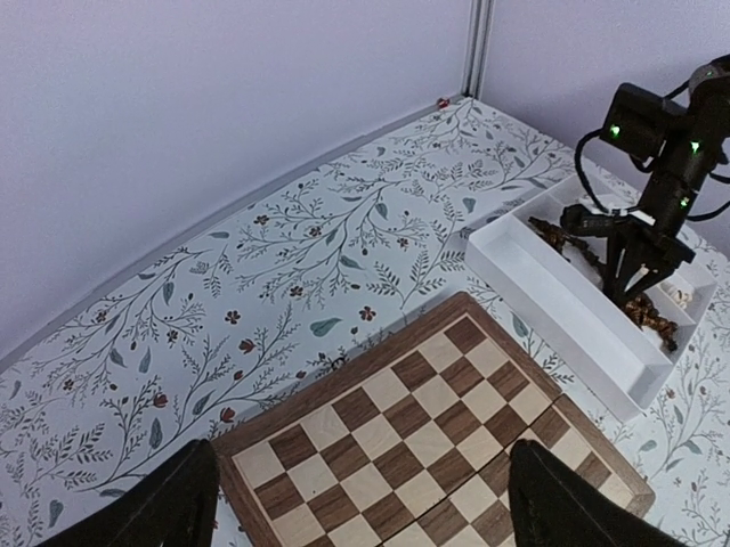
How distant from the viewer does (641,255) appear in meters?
0.323

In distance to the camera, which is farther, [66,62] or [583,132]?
[583,132]

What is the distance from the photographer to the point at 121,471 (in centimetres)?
28.4

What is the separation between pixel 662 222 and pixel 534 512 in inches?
14.33

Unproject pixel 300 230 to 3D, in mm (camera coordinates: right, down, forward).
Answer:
(-75, -46, 472)

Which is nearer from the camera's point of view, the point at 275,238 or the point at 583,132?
the point at 275,238

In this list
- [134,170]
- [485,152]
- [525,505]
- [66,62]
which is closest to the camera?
[525,505]

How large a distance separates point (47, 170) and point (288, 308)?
311mm

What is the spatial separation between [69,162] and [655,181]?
24.43 inches

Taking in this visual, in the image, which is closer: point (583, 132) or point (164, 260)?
point (164, 260)

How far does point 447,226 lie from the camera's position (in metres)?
0.474

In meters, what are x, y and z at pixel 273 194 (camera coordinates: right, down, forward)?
(-0.121, -0.101, 0.516)

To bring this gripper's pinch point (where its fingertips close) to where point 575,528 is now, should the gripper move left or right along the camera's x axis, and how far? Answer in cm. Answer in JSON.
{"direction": "right", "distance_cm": 4.2}

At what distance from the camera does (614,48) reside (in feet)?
1.563

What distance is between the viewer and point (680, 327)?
35.4cm

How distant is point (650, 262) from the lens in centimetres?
32.3

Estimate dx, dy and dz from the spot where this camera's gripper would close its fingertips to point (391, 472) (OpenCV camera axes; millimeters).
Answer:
(23, 107, 180)

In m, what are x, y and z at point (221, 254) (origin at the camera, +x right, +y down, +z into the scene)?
(-0.168, -0.016, 0.450)

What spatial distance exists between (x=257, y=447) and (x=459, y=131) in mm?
560

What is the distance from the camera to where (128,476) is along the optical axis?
0.281 meters

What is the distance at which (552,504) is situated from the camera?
0.221ft

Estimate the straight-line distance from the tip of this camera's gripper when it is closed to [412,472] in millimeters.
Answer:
213

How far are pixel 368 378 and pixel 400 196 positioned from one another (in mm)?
268

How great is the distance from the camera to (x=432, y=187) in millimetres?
521

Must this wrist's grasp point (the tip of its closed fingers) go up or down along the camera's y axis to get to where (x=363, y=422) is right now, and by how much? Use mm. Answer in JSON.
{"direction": "down", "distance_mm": 74}

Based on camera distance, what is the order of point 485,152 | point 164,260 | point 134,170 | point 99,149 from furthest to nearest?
point 485,152 → point 164,260 → point 134,170 → point 99,149

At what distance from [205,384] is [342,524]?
18.6 centimetres
